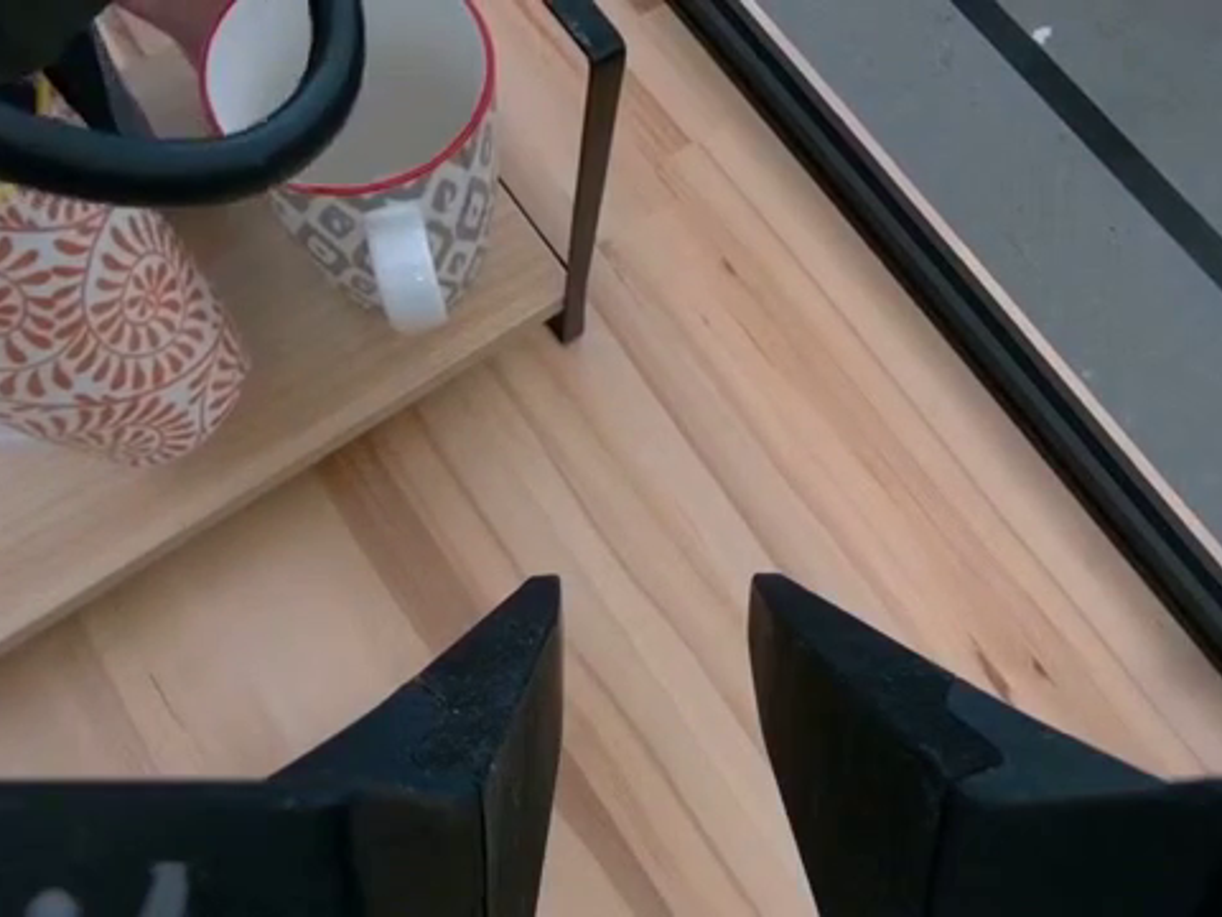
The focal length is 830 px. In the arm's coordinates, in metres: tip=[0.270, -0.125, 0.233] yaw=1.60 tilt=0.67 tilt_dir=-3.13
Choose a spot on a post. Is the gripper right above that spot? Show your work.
Post: pixel (594, 154)
Going straight down, the gripper lands at: (603, 691)
Gap right in the image ≈ -0.009 m
Gap up in the image ≈ 0.149 m
Image right, in the arm's axes = (cos(yaw), sin(yaw)) = (cos(1.60), sin(1.60)) = (-0.029, 1.000)
Image up, in the arm's axes = (-sin(yaw), cos(yaw)) = (-1.000, -0.029)
Move = gap right × image right + gap up × image up = -0.009 × (-0.029, 1.000) + 0.149 × (-1.000, -0.029) = (-0.149, -0.013) m
New position = tip + move = (0.270, -0.125) + (-0.149, -0.013) = (0.121, -0.138) m
Distance to move = √((-0.149)² + (-0.013)²) = 0.150 m
Lined up (within 0.02 m)? 0.150 ≥ 0.02, so no
